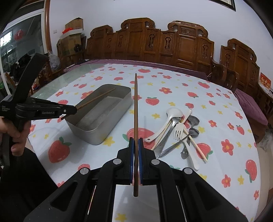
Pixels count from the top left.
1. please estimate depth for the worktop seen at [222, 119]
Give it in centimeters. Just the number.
29.4
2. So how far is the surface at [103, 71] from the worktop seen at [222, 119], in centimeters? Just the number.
73.8
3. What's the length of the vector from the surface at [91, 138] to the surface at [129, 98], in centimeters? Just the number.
17.1
